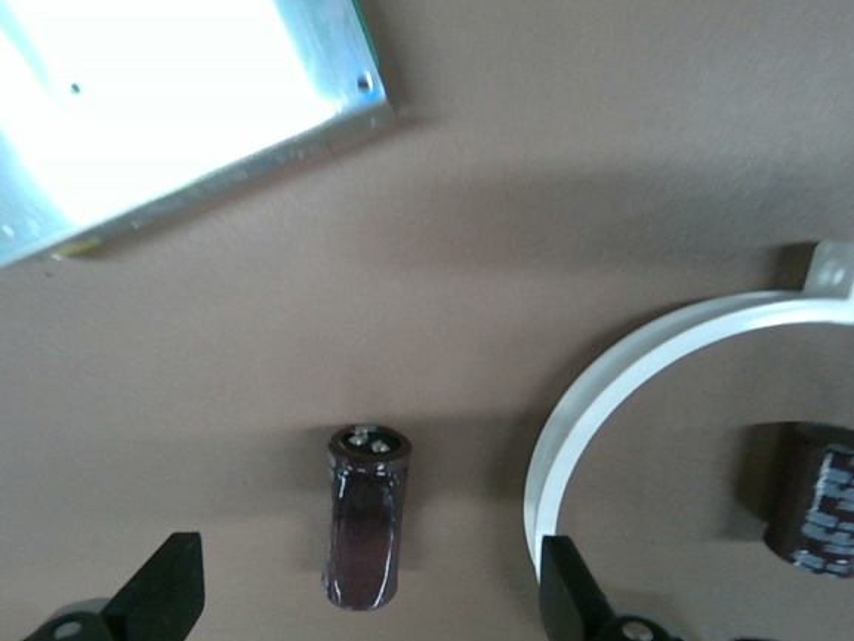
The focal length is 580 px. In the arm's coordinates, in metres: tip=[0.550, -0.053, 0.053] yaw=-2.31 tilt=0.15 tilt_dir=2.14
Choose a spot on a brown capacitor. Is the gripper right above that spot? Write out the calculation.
Brown capacitor: at (367, 517)
Spot straight below the gripper: (381, 505)
Error right in the image ≈ -0.005 m
Error up in the image ≈ -0.005 m
Image right, in the arm's axes = (cos(yaw), sin(yaw)) = (cos(-2.31), sin(-2.31)) = (-0.674, -0.739)
Image up, in the arm's axes = (-sin(yaw), cos(yaw)) = (0.739, -0.674)
Move = error right × image right + error up × image up = -0.005 × (-0.674, -0.739) + (-0.005) × (0.739, -0.674) = (0.000, 0.007) m
Target = tip + move = (0.550, -0.053) + (0.000, 0.007) = (0.550, -0.046) m
Length of the move = √(0.000² + 0.007²) = 0.007 m
Lined up (within 0.02 m)? 0.007 < 0.02, so yes
